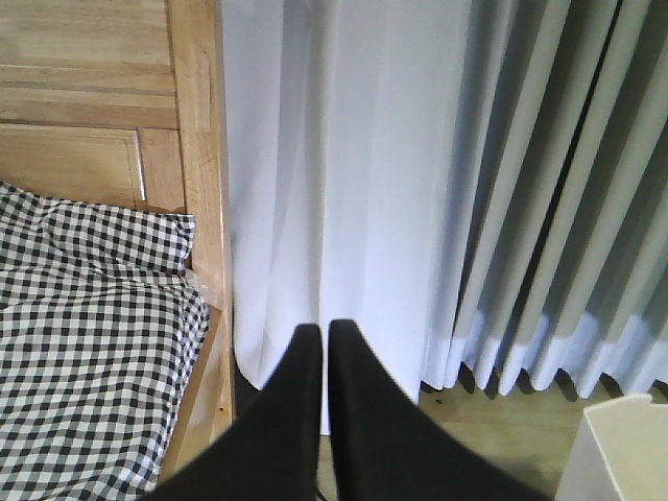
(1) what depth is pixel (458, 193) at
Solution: 105.8 cm
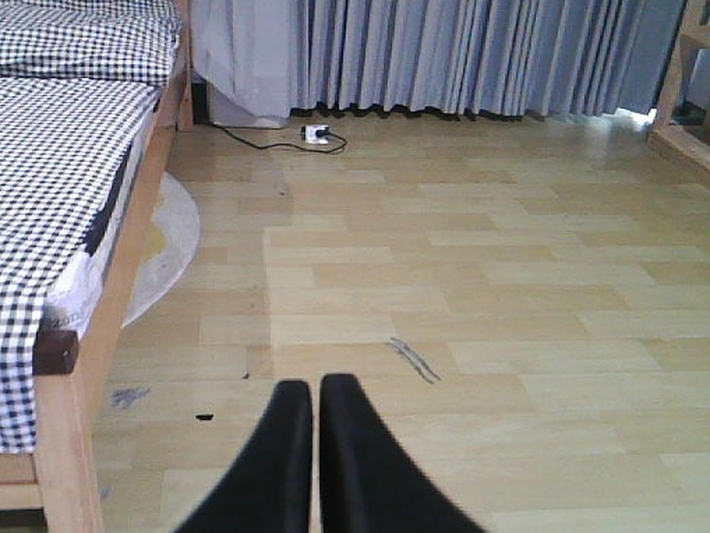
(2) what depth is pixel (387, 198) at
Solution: 241.6 cm
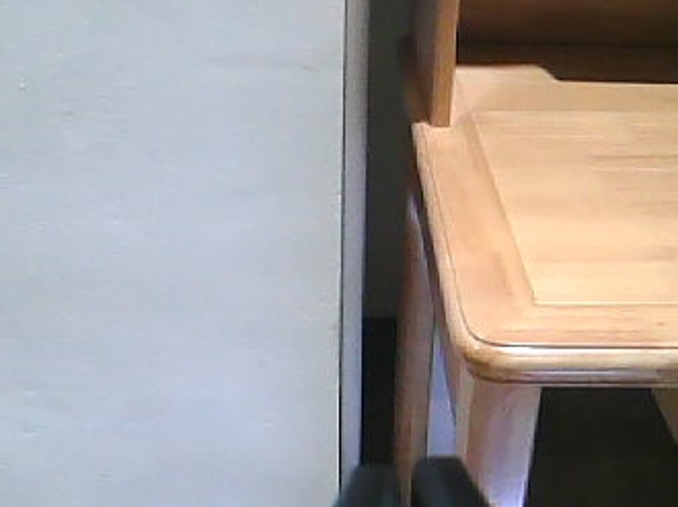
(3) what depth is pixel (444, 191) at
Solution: 66.0 cm
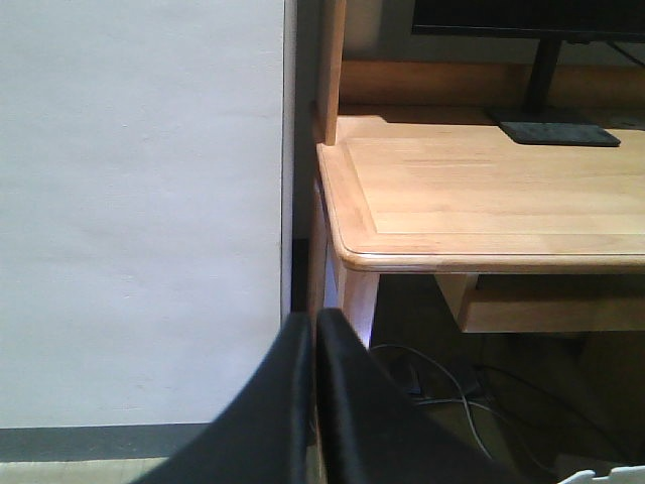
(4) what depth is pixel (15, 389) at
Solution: 94.1 cm
